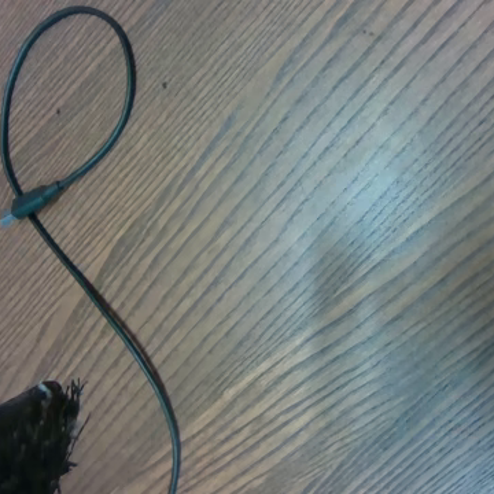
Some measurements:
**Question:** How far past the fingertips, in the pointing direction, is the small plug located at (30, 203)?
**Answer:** ~21.5 cm

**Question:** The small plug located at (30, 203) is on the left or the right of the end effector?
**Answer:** left

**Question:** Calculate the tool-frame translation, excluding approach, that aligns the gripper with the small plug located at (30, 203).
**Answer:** 18.6 cm left / 2.9 cm down

